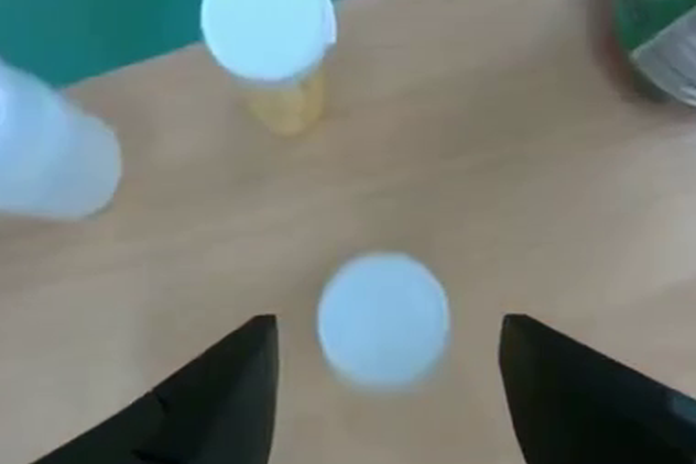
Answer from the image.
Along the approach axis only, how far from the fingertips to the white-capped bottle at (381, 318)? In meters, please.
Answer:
0.005 meters
